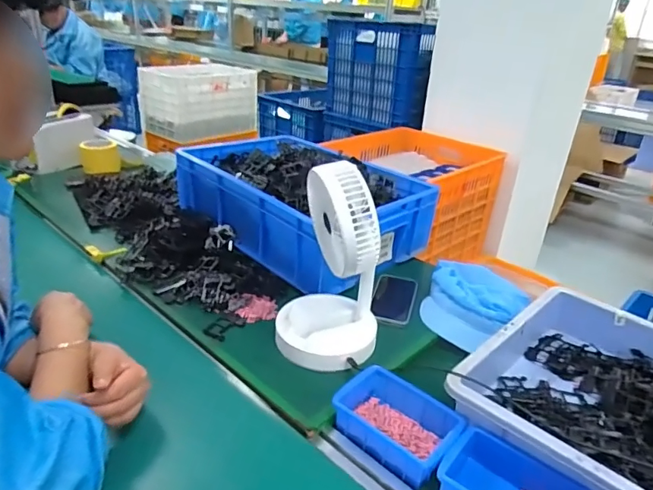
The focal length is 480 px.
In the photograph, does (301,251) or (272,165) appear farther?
(272,165)

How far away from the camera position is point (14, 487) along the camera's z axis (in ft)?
1.394

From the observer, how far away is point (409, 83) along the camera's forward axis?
1754 millimetres

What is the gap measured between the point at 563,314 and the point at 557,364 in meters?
0.103

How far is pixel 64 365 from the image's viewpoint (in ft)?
1.917

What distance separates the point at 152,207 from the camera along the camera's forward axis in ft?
3.557

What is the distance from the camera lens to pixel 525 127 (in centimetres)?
182.8

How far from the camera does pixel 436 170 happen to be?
68.69 inches

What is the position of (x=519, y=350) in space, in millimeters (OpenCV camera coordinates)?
(318, 174, 785)

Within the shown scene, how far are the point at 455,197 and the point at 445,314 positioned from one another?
72.5cm

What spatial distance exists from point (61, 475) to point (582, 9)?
1.904 metres

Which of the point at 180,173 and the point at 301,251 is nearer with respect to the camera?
the point at 301,251

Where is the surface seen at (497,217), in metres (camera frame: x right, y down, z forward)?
(0.628, -0.100, 1.751)

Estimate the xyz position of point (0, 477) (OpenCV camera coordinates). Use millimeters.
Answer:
(-284, 202, 415)

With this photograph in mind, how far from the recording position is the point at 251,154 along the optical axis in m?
1.115

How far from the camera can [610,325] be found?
0.774 metres

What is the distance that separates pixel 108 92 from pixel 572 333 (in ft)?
7.322

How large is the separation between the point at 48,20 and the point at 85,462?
253.8 cm

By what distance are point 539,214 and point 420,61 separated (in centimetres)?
86.5

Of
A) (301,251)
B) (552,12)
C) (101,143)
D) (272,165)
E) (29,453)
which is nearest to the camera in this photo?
(29,453)

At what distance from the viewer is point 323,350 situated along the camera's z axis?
0.737m

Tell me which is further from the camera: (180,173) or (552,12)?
(552,12)

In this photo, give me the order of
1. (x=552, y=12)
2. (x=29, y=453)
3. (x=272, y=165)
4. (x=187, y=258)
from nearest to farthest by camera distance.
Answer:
(x=29, y=453)
(x=187, y=258)
(x=272, y=165)
(x=552, y=12)
